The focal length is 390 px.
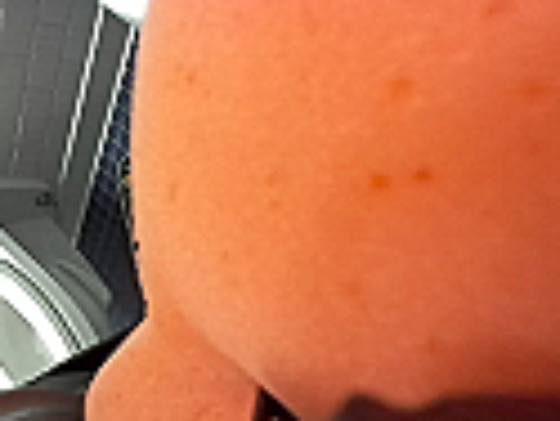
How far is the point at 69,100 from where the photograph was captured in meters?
1.124

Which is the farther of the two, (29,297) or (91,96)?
(91,96)

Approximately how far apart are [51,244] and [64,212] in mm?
157

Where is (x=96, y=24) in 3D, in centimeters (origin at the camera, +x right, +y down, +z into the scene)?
(-54.4, -55.3, 110.7)

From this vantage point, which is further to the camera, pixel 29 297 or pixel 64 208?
pixel 64 208

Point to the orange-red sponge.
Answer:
(365, 203)

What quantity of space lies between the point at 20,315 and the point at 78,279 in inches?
6.81

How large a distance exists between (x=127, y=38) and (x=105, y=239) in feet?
2.149

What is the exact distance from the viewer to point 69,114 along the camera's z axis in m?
1.138

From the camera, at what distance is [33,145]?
42.57 inches

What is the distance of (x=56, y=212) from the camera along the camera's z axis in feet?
3.954

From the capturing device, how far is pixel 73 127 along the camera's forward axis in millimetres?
1155

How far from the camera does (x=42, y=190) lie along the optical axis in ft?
3.718

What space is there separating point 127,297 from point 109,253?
16.6 centimetres

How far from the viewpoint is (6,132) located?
1003 millimetres

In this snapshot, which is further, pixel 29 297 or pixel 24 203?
pixel 24 203

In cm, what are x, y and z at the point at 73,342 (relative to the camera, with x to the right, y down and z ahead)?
(-45.8, 29.4, 81.9)

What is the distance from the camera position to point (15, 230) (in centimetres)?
107.0
